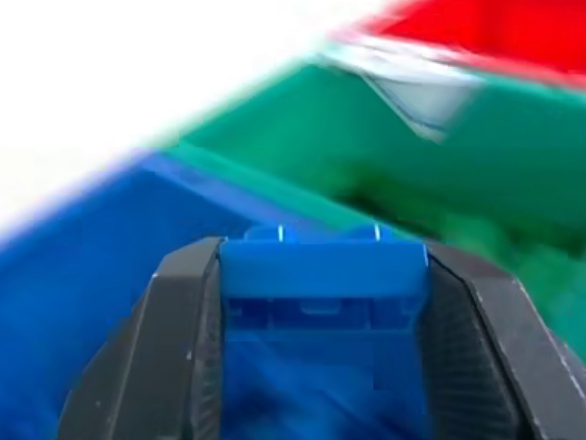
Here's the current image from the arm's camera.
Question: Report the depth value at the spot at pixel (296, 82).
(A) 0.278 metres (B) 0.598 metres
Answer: (A) 0.278 metres

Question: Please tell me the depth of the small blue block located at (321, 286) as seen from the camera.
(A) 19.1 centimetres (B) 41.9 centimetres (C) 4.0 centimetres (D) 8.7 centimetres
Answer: (D) 8.7 centimetres

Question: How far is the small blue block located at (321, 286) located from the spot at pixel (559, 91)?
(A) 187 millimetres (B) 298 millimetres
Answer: (A) 187 millimetres

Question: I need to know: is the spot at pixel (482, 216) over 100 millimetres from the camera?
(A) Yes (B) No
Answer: (A) Yes

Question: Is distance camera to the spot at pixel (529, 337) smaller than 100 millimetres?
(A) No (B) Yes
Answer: (B) Yes

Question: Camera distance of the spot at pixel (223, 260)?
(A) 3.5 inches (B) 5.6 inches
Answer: (A) 3.5 inches

